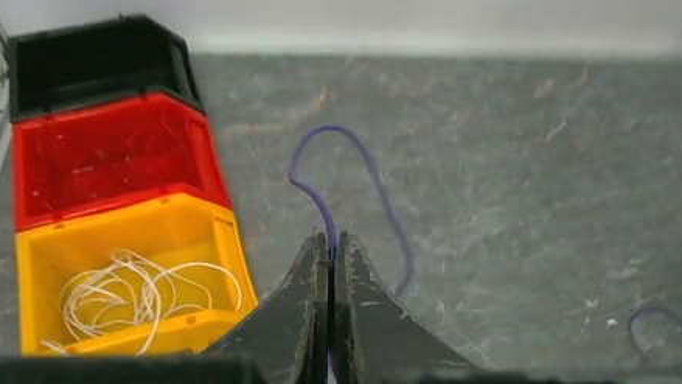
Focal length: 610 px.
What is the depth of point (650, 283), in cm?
59.2
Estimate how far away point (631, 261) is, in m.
0.605
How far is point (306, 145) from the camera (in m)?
0.664
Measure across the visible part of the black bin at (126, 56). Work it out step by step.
True size ≈ 17.7 cm
Opposite edges: (9, 71), (188, 62)
Size in the image = √((188 − 9)² + (71 − 62)²) = 179 px
